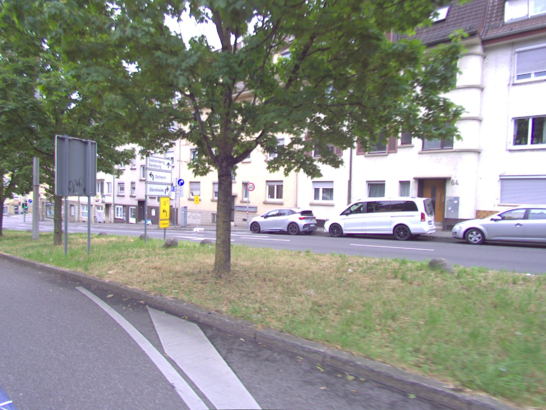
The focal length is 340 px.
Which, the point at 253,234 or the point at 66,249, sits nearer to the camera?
the point at 66,249

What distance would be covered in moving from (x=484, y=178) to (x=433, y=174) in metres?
2.25

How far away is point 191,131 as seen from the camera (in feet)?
25.1

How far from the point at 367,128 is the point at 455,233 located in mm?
9916

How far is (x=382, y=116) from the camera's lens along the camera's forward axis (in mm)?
6607

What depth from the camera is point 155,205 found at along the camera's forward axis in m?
33.5

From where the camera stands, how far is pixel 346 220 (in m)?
17.2

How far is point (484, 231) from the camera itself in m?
13.7

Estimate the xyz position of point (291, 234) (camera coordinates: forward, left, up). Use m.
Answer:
(19.23, -1.02, -1.59)

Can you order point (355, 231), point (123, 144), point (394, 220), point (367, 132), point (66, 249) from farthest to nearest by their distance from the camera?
point (355, 231) > point (394, 220) > point (123, 144) > point (66, 249) > point (367, 132)

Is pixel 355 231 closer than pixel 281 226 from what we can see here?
Yes

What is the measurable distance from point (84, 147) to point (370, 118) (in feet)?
25.8

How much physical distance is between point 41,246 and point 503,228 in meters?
16.9

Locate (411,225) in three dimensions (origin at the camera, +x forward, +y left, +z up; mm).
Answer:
(15374, -6012, -865)

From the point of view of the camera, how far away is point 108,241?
14.0m

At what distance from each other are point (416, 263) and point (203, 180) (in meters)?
23.1

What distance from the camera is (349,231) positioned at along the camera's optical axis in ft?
56.3

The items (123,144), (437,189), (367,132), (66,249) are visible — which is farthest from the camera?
(437,189)

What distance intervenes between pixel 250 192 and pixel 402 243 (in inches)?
537

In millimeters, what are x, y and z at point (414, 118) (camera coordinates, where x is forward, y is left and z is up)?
(5976, -2394, 1435)

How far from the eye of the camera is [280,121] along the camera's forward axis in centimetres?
452

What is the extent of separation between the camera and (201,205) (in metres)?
29.2

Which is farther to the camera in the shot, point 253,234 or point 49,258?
point 253,234
